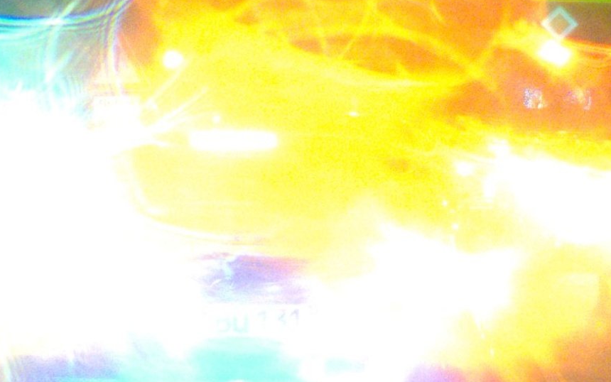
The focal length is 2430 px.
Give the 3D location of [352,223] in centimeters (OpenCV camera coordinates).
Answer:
(15, 10, 771)

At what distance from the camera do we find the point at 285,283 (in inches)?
305

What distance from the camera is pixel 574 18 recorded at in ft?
171

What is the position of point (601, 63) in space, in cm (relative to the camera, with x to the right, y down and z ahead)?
(636, -273, 5212)

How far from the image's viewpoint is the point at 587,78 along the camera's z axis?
5212 centimetres

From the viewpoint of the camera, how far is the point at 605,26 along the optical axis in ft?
171

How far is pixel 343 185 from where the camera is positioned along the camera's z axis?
7775 mm

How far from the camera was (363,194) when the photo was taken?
25.7 ft

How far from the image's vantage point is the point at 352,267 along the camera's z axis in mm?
7741

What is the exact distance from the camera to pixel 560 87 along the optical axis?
52.2 meters

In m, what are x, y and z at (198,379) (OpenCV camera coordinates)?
(-0.34, 0.59, 7.73)

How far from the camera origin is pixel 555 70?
52.2 meters
